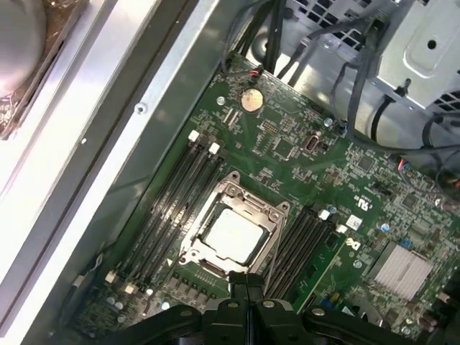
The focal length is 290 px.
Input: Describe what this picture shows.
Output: A view from above into an open metal computer case, with a green circuit board, a processor in its socket, memory slots, cables and a black gripper at the bottom edge.
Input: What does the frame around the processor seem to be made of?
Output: Metal
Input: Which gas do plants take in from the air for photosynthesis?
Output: Carbon dioxide
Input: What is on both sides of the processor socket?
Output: Long dark memory slots
Input: Is the width of the cpu located at (231, 234) above 3 centimeters? Reply YES or NO.
Output: YES
